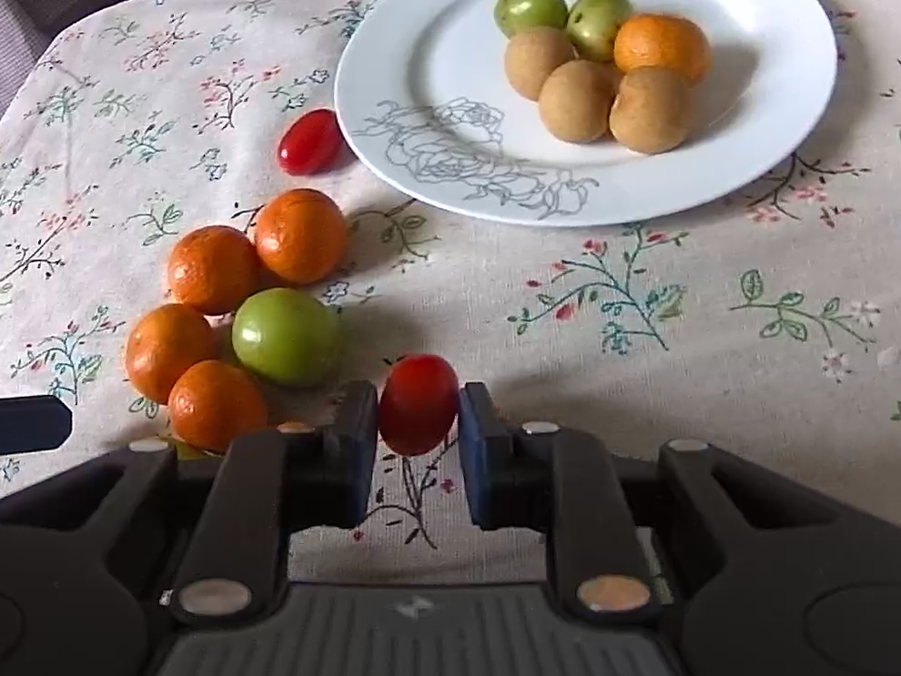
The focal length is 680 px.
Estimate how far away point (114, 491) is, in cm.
7.5
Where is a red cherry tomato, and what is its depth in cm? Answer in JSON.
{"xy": [419, 403], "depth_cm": 13.7}
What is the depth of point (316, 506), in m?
0.094
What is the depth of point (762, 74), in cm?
22.5
